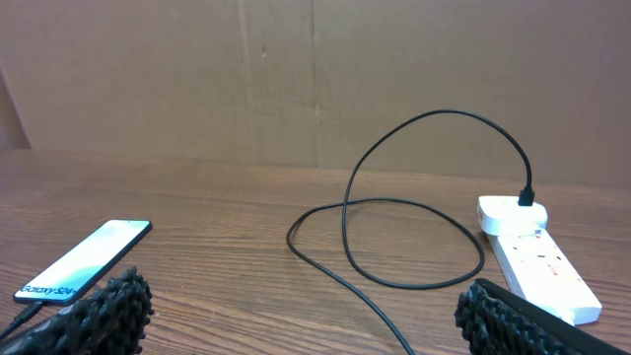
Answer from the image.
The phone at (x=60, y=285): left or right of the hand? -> left
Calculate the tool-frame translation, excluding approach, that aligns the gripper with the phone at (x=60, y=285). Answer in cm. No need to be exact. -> 29 cm left / 20 cm down
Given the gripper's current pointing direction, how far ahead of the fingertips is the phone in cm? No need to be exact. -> approx. 21 cm
